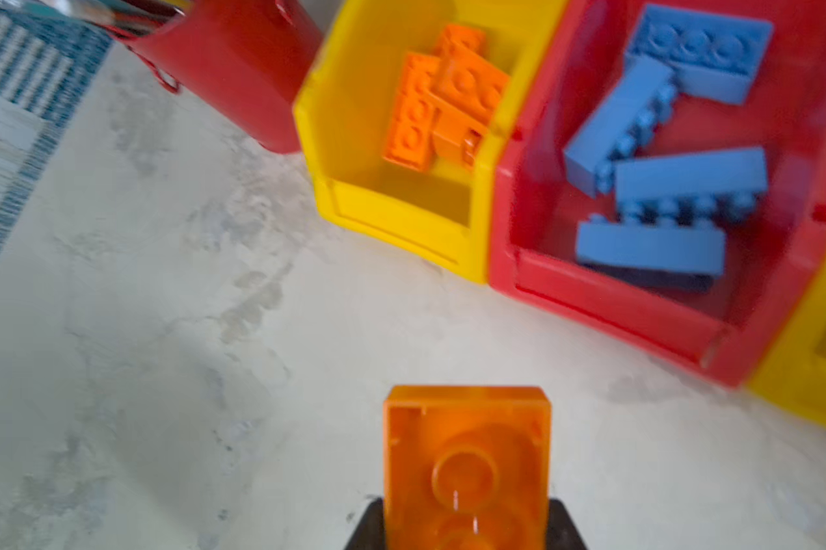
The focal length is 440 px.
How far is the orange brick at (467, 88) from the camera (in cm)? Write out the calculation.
True size ≈ 3.1 cm
Opposite edges: (455, 109), (486, 60)
Apparent size = √((486 − 455)² + (109 − 60)²) = 58 px
Distance = focal length × true size ÷ apparent size = 440 × 3.1 ÷ 58 = 23.5 cm
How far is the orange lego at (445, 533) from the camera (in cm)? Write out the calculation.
True size ≈ 2.9 cm
Opposite edges: (386, 533), (544, 533)
Apparent size = 544 − 386 = 158 px
Distance = focal length × true size ÷ apparent size = 440 × 2.9 ÷ 158 = 8.1 cm
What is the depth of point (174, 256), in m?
0.35
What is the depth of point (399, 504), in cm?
8.2
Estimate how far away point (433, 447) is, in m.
0.08
